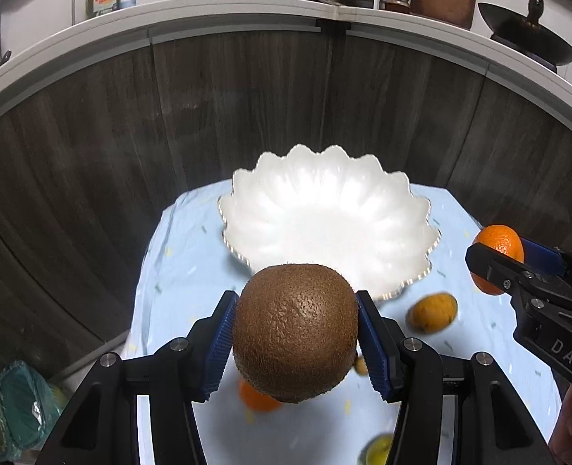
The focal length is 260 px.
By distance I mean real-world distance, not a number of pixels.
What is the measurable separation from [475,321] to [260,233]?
0.329 m

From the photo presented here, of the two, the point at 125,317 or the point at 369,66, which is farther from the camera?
the point at 125,317

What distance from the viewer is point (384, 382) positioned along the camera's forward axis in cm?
6.2

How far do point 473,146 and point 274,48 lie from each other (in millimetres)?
462

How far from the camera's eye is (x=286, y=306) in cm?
8.6

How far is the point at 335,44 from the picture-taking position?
50.8 cm

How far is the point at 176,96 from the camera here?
0.377 meters

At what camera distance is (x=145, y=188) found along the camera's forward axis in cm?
44.2

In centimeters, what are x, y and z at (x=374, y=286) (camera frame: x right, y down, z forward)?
(10.8, 6.6, 29.2)

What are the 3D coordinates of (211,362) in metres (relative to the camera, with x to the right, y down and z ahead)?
(-0.024, 0.042, 0.071)

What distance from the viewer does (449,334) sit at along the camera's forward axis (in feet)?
0.829

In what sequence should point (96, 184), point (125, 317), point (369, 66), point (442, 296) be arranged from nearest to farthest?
1. point (442, 296)
2. point (96, 184)
3. point (369, 66)
4. point (125, 317)

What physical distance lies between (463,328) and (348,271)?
0.179m

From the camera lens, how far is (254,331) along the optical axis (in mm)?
85

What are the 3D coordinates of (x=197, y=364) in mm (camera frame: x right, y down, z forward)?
(-27, 40, 66)

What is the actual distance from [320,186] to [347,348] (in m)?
0.348

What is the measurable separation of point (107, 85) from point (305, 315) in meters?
0.435

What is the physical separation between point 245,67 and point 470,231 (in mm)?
534

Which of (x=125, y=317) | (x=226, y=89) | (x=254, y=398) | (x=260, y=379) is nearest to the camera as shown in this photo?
(x=260, y=379)

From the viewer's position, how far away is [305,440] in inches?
7.09

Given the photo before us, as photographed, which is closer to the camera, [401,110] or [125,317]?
[401,110]

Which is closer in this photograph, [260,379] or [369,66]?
[260,379]

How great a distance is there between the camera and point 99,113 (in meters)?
0.294
